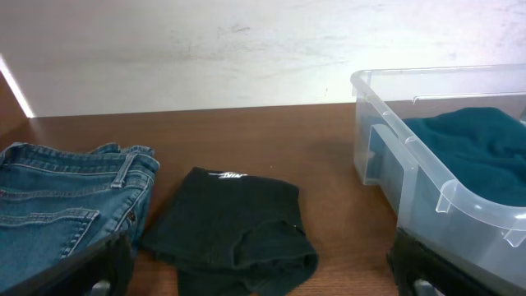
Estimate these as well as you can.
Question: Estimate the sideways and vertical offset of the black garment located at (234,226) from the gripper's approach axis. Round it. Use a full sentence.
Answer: In the gripper frame, pointing the fingers straight at the black garment located at (234,226) calls for a shift of 3 cm to the left and 12 cm down.

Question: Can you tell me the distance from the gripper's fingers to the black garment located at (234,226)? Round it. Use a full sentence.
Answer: Distance from the claw tips to the black garment is estimated at 19 cm.

